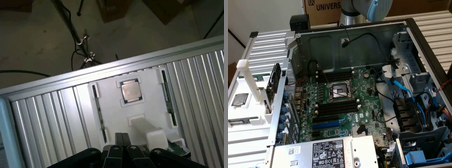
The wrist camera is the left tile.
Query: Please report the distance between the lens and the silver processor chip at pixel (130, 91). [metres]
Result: 0.328 metres
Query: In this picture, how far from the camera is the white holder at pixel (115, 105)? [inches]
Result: 13.3 inches
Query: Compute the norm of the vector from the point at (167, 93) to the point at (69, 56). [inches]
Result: 40.8 inches
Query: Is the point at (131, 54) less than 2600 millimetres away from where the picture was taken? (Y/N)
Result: Y
